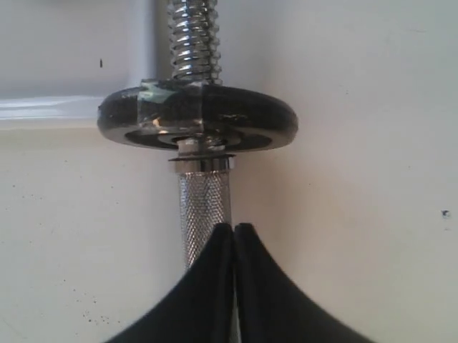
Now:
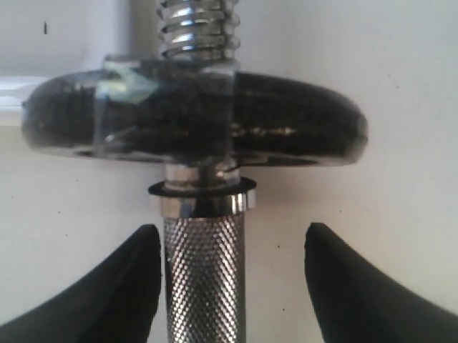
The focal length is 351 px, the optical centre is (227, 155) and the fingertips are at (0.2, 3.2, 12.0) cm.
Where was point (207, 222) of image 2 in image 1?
[203, 176]
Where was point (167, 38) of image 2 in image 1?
[176, 67]
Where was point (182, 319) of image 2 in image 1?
[190, 236]
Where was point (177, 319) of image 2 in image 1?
[187, 237]
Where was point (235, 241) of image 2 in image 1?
[221, 189]
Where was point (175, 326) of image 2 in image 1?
[186, 243]
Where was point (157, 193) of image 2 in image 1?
[173, 160]
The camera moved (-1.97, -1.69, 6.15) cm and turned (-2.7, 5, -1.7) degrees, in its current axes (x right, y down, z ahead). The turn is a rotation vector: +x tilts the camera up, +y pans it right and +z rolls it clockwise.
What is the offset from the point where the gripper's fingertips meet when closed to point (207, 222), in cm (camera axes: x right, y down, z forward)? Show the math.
Match in image 1: (203, 176)
Lens distortion: small
Corrected for the turn = (203, 176) rotated by (2.7, -5, 1.7) degrees = (172, 158)
Disparity in y = 158 - 222 = -64 px
Pixels from centre = 158 - 155 = 3 px
Depth = (focal length * move down - pixels from centre * move ahead) / disparity = (351 * (-1.69) - 3 * 6.15) / (-64) = (-593.19 - 18.45) / (-64) = -611.64 / (-64) = 9.6 cm
Right of the camera = (x - centre x) * depth / focal length = (207 - 227) * 9.6 / 351 = -0.5 cm
Down from the camera = (y - centre y) * depth / focal length = (222 - 155) * 9.6 / 351 = 1.8 cm
From the fingertips = (right, down, depth) - fingertips = (-0.5, 1.8, 9.6) - (0.2, 3.2, 12.0) = (-0.7, -1.4, -2.4) cm
Between the fingers? no
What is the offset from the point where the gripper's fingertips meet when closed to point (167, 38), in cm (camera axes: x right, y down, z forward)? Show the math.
Match in image 1: (176, 67)
Lens distortion: small
Corrected for the turn = (176, 67) rotated by (2.7, -5, 1.7) degrees = (146, 46)
Disparity in x = 146 - 167 = -21 px
Pixels from centre = 146 - 227 = -81 px
Depth = (focal length * move right - pixels from centre * move ahead) / disparity = (351 * (-1.97) - (-81) * 6.15) / (-21) = (-691.47 - (-498.15)) / (-21) = -193.32 / (-21) = 9.2 cm
Right of the camera = (x - centre x) * depth / focal length = (167 - 227) * 9.2 / 351 = -1.6 cm
Down from the camera = (y - centre y) * depth / focal length = (38 - 155) * 9.2 / 351 = -3.1 cm
From the fingertips = (right, down, depth) - fingertips = (-1.6, -3.1, 9.2) - (0.2, 3.2, 12.0) = (-1.8, -6.3, -2.8) cm
Between the fingers? no
